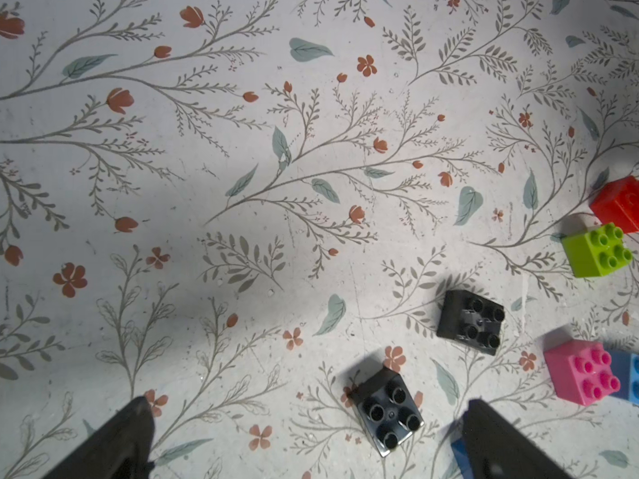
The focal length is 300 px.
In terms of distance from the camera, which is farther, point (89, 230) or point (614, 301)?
point (614, 301)

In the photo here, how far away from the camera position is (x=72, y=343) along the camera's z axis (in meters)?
0.161

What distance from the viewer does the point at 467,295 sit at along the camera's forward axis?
19.8cm

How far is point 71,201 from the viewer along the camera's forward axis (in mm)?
173

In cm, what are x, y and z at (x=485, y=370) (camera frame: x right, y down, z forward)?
(11.7, 8.6, 21.2)

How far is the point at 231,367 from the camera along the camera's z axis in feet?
0.579

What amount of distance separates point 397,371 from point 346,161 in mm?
137

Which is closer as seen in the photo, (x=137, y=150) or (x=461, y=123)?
(x=137, y=150)

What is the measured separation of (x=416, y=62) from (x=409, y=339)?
200 mm

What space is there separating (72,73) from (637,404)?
16.87 inches

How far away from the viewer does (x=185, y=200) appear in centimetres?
18.7

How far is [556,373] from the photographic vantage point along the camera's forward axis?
0.715 ft

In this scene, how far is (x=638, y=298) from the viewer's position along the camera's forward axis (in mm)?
253

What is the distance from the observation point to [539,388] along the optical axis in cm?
21.9

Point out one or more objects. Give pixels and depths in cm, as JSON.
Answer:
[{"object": "black brick", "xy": [390, 410], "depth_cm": 17.3}]

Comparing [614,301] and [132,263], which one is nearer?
[132,263]

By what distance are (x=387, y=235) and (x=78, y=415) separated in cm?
20.4

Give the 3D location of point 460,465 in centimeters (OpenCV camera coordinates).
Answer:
(9.1, 13.7, 19.5)
